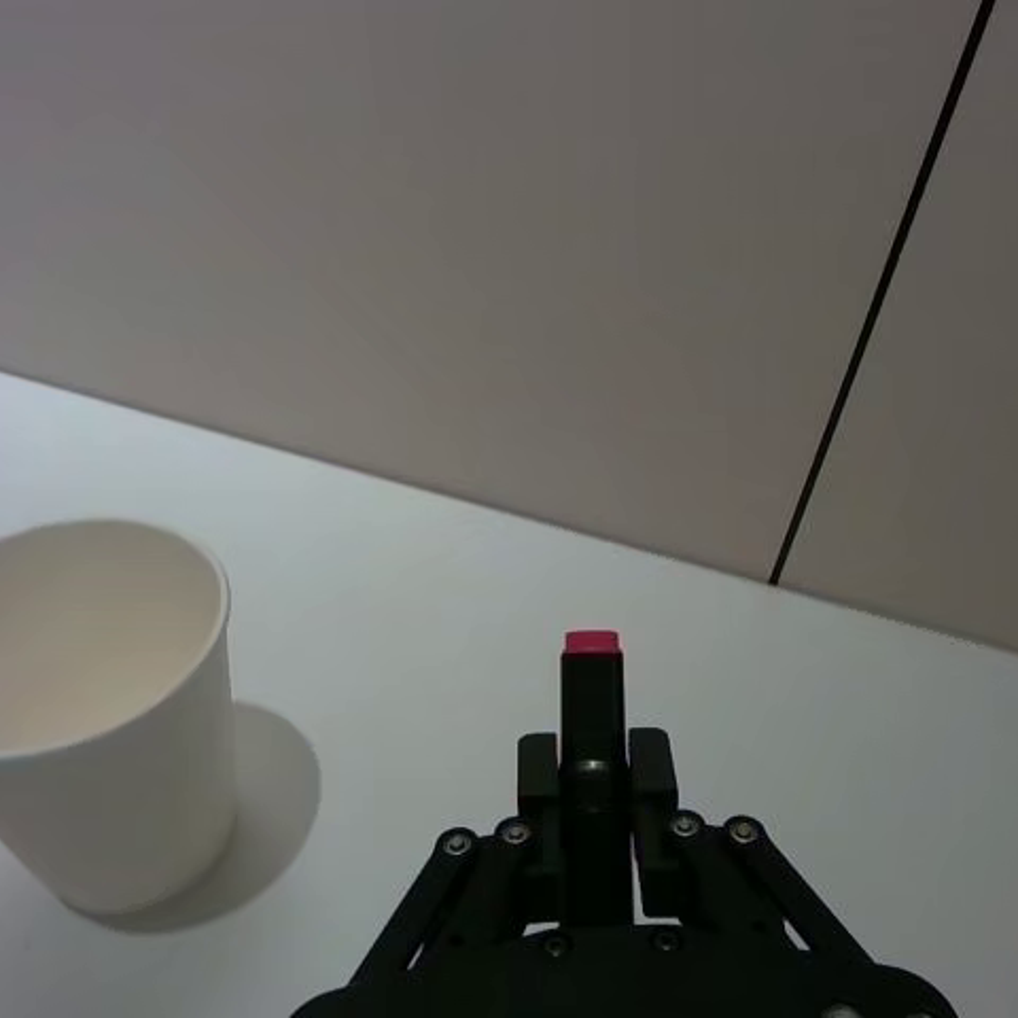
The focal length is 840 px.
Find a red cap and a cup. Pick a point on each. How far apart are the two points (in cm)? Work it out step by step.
Red cap: pixel (584, 641), depth: about 16.7 cm
Cup: pixel (64, 698), depth: about 27.9 cm
Offset across the image: about 17.7 cm
Depth offset = 27.9 - 16.7 = 11.2 cm
Straight-line distance = sqrt(offset across the image^2 + depth offset^2) = sqrt(17.7^2 + 11.2^2) = 20.9 cm
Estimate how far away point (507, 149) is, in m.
0.33
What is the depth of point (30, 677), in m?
0.27
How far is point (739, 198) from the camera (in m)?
0.32
